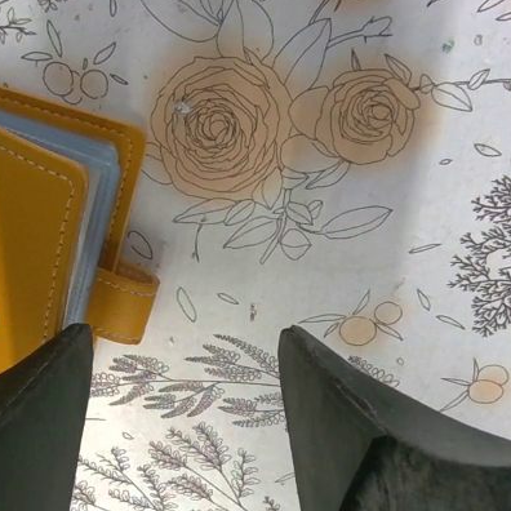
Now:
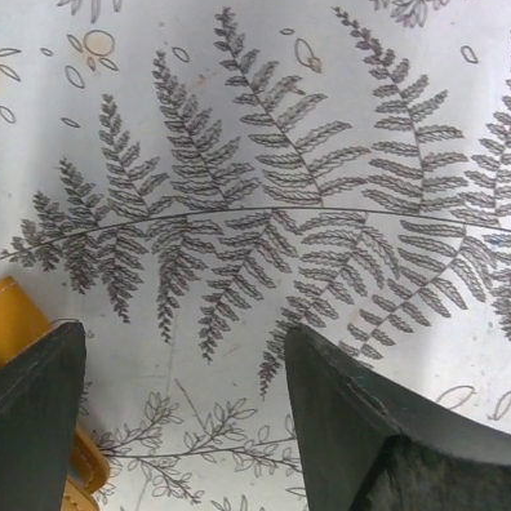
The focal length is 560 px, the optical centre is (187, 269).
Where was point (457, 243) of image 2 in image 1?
out of view
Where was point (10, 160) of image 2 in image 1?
out of view
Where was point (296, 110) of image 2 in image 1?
out of view
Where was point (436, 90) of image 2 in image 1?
out of view
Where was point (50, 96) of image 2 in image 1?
out of view
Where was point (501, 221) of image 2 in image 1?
out of view
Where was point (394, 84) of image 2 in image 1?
out of view
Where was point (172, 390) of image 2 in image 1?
out of view
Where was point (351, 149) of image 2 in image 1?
out of view
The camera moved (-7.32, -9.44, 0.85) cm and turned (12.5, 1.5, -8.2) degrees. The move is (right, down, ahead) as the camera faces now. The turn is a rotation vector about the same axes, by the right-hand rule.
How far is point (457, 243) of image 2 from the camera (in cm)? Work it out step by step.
Same point in image 1: out of view, so can't triangulate
Estimated depth ≈ 14.3 cm
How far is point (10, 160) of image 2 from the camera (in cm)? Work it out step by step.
Same point in image 1: out of view, so can't triangulate
Estimated depth ≈ 15.5 cm
